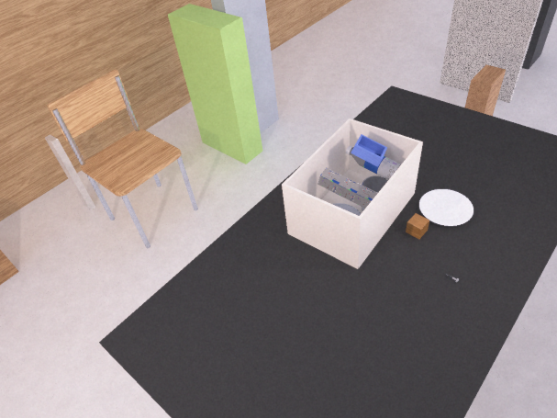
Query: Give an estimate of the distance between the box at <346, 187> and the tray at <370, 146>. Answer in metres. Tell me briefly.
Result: Roughly 0.19 m.
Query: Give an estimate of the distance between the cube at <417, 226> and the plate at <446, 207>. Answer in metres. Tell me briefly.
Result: Roughly 0.17 m.
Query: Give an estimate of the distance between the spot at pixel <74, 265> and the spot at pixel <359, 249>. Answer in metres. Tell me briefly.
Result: Roughly 1.94 m.
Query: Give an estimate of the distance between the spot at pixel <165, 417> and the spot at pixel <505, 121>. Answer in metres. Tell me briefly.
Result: Roughly 1.86 m.
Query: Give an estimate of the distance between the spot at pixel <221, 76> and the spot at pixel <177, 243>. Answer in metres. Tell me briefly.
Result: Roughly 1.03 m.
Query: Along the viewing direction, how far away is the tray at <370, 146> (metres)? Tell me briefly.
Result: Its depth is about 1.44 m.
